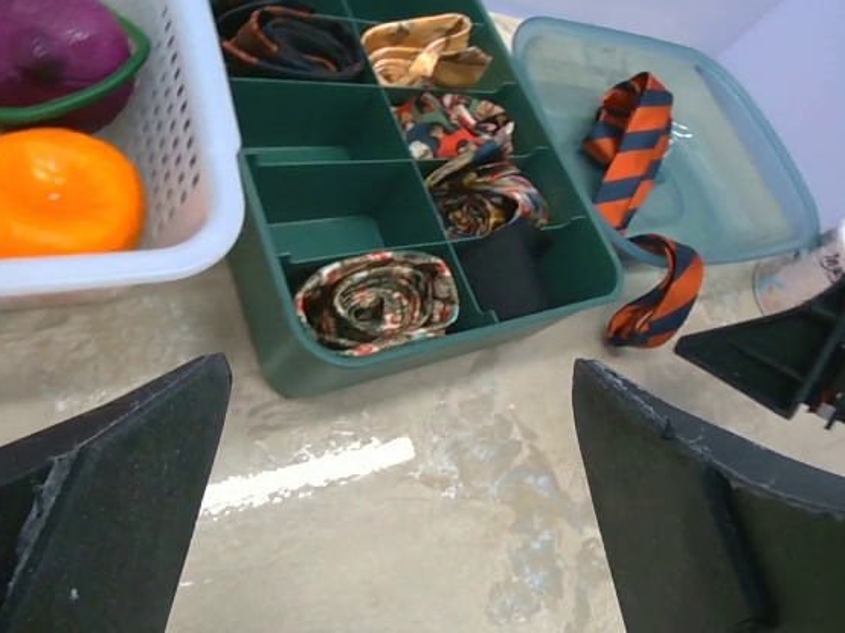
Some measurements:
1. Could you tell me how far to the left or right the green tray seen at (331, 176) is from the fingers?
Left: 5.0 cm.
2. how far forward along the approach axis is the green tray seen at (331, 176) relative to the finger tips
20.1 cm.
